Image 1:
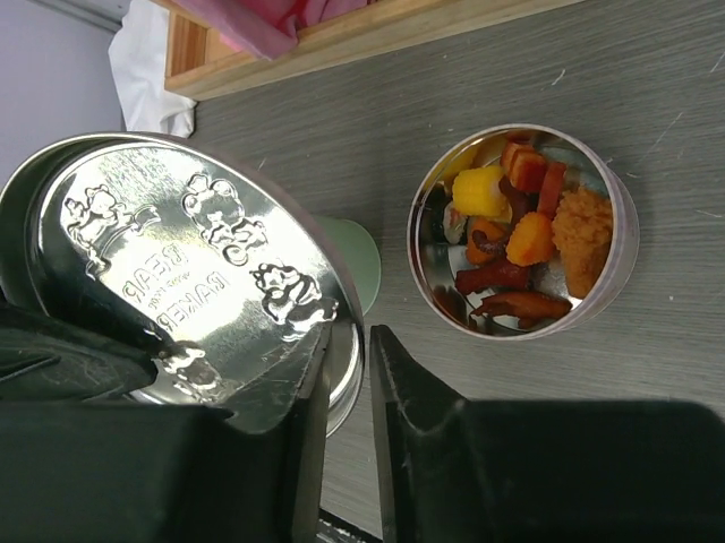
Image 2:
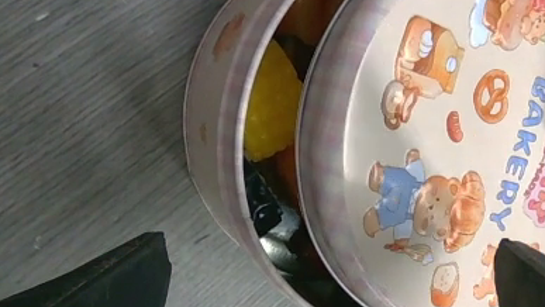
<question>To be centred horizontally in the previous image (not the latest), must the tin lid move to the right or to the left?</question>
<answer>right</answer>
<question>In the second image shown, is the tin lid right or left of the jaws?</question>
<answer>right</answer>
